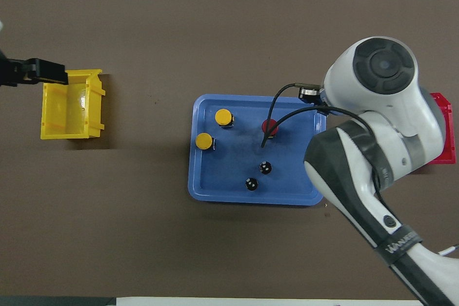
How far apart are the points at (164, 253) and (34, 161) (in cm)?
40.5
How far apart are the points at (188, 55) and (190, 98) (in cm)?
11.4
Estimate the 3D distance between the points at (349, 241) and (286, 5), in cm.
62.8
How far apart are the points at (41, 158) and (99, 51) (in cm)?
30.9
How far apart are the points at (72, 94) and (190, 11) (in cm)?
37.5
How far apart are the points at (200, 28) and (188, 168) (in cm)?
37.1
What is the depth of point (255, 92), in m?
0.869
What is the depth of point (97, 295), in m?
0.809
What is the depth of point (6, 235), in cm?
82.5
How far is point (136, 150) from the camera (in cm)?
84.9
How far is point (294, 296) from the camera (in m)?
0.813
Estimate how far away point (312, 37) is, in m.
0.887
